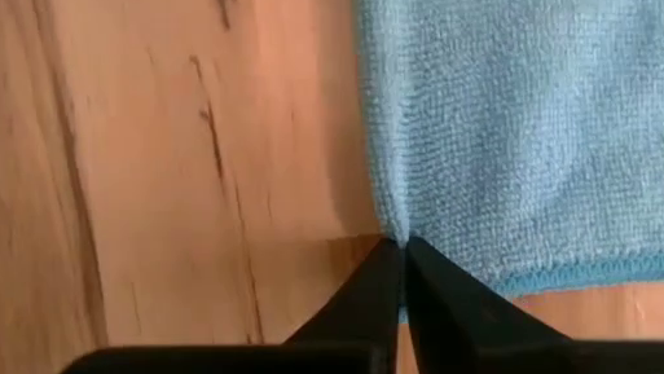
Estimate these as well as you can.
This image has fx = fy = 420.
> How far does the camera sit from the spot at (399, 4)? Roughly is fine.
Roughly 4 in
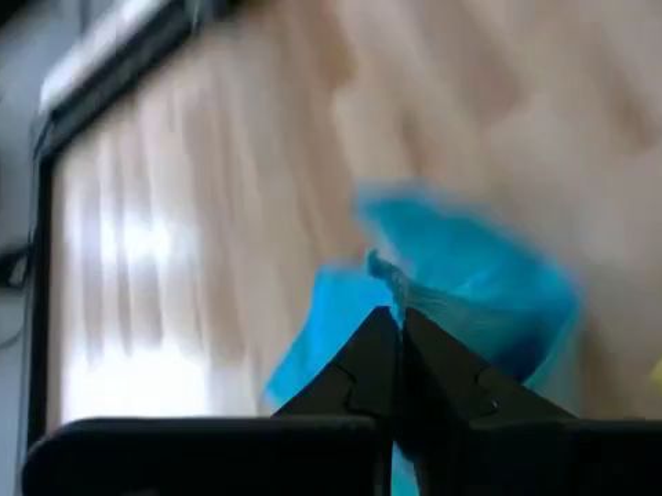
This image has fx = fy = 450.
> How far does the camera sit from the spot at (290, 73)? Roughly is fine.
Roughly 16 in
